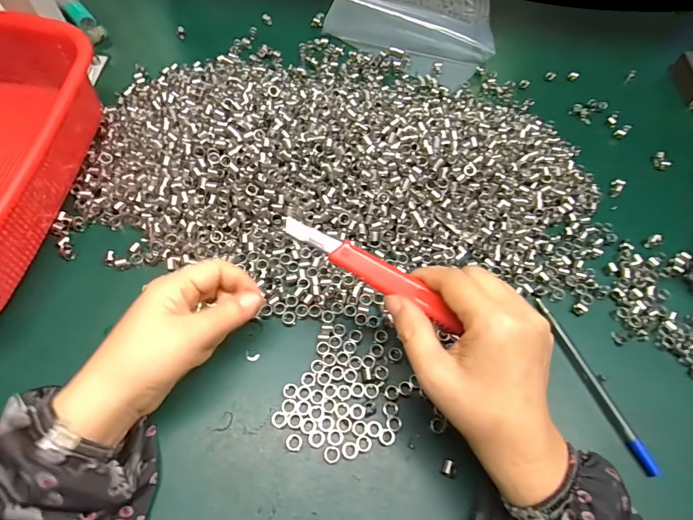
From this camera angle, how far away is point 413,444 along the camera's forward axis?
0.28m

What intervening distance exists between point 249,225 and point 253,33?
298 mm

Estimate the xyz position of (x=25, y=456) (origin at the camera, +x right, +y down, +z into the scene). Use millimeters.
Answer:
(-153, 94, 197)

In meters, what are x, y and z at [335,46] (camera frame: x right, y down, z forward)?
(-0.013, -0.263, 0.502)

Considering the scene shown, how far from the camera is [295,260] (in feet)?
1.13

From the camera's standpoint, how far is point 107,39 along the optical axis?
49.2 centimetres

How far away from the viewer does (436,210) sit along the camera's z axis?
36.9 centimetres

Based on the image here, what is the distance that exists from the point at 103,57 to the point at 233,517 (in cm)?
49.5

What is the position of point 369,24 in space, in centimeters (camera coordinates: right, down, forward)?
(3.0, -30.2, 52.1)

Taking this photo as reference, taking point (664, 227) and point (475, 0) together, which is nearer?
point (664, 227)

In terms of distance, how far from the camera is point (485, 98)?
480mm

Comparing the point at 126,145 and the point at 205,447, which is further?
the point at 126,145

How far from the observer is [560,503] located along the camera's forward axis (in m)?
0.20

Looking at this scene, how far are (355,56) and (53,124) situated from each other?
0.33 meters

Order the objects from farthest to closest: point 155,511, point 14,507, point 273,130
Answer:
point 273,130, point 155,511, point 14,507

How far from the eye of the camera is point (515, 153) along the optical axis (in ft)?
1.26

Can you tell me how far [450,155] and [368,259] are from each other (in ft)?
0.57

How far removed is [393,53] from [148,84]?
28.6 centimetres

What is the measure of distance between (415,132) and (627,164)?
10.42 inches

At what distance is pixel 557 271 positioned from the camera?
1.160ft

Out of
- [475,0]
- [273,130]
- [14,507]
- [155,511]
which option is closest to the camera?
[14,507]

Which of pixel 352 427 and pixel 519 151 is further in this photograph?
pixel 519 151

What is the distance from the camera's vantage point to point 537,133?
423mm
